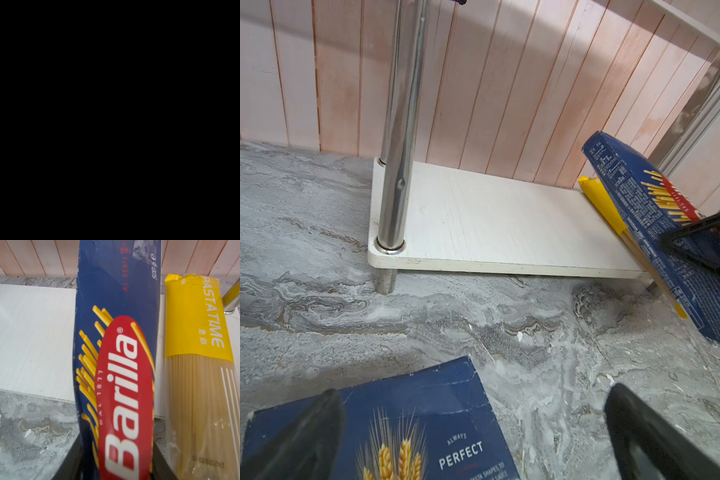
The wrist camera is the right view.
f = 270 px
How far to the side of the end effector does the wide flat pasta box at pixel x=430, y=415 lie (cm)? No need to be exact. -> 3 centimeters to the left
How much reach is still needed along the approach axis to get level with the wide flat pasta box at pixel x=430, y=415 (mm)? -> 48 millimeters
